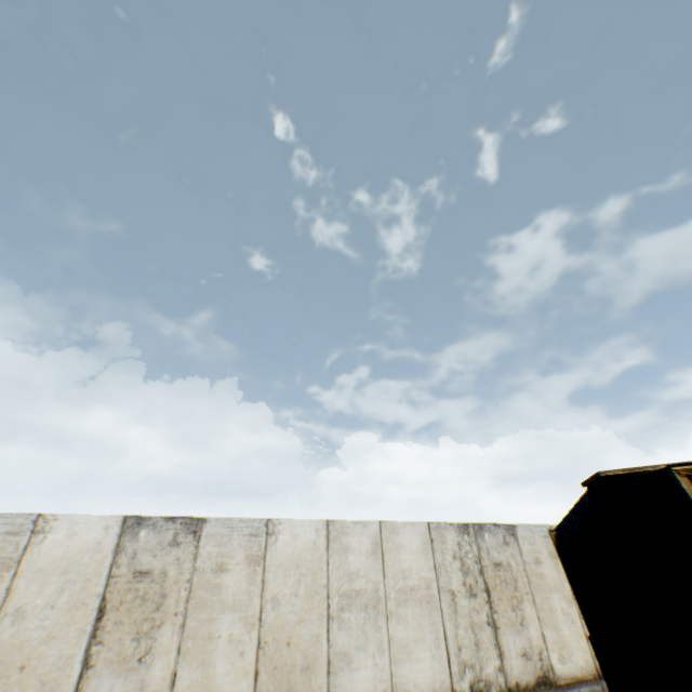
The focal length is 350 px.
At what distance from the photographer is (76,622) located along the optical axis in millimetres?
5145

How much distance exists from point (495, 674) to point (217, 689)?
523 cm

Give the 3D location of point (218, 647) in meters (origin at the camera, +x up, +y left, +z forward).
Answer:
(-4.83, 2.04, 5.55)

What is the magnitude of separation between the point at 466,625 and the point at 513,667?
117 cm

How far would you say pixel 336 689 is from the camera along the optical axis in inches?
228

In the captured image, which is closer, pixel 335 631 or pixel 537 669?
pixel 335 631

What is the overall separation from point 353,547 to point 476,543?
10.1ft

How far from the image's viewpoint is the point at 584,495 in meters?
4.97

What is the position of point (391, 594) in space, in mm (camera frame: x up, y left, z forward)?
(-4914, -910, 6852)

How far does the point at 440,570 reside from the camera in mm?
7434

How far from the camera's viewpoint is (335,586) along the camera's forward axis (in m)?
6.58

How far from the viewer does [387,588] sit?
6875 millimetres

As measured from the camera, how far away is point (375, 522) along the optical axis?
24.5ft

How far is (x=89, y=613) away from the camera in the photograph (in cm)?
524

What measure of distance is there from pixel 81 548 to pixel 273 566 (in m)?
3.13

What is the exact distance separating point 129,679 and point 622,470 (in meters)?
7.59

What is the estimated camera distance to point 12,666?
4719mm

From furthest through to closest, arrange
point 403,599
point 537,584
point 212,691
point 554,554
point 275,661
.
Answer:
1. point 554,554
2. point 537,584
3. point 403,599
4. point 275,661
5. point 212,691

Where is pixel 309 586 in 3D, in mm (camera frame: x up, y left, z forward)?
(-4471, 673, 6430)

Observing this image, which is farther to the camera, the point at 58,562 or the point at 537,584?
the point at 537,584

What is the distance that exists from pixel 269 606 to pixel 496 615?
4860mm

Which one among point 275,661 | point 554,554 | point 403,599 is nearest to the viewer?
point 275,661
